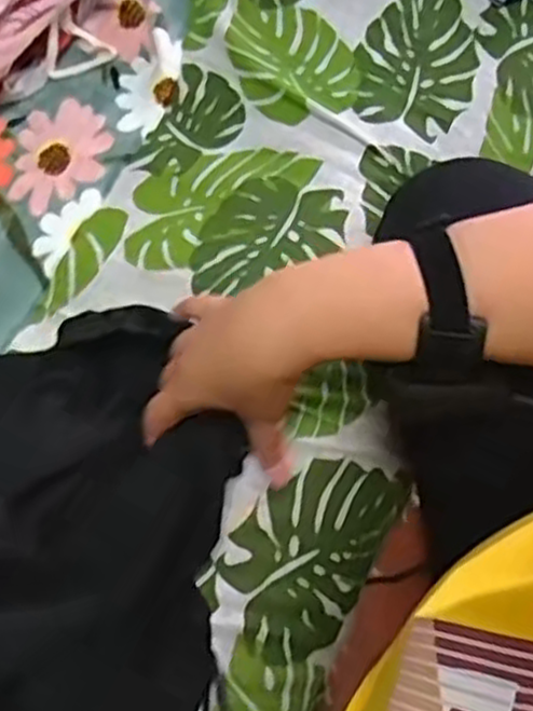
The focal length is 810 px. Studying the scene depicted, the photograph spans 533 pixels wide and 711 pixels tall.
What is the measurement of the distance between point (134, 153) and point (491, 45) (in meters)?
0.336

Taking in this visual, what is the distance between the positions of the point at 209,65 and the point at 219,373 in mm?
375

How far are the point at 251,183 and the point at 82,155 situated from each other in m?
0.155

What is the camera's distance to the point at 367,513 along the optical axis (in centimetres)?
59.8

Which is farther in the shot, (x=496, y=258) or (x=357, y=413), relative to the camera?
(x=357, y=413)

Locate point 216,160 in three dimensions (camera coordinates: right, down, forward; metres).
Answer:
(-0.043, -0.168, 0.691)

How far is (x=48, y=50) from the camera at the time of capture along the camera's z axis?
734 millimetres

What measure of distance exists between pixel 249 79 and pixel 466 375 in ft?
1.264

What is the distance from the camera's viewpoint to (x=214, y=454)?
0.549 meters

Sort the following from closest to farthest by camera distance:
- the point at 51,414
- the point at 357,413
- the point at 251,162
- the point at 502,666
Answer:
the point at 502,666 < the point at 51,414 < the point at 357,413 < the point at 251,162

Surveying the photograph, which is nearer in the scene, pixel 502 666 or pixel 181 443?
pixel 502 666

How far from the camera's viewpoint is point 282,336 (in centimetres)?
44.2

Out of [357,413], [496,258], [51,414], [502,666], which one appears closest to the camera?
[502,666]

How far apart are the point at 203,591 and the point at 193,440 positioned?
103mm

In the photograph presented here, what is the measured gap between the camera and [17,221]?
68.9 cm

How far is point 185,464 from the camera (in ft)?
1.784

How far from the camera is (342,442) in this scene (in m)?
0.595

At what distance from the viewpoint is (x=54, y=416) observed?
1.774ft

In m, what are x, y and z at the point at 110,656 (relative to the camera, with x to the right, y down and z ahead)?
(-0.085, 0.165, 0.462)

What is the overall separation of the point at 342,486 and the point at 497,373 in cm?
17.3

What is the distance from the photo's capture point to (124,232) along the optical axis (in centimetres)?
67.4

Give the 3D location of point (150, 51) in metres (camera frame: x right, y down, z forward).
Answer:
(-0.107, -0.281, 0.739)

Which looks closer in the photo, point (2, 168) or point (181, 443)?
point (181, 443)
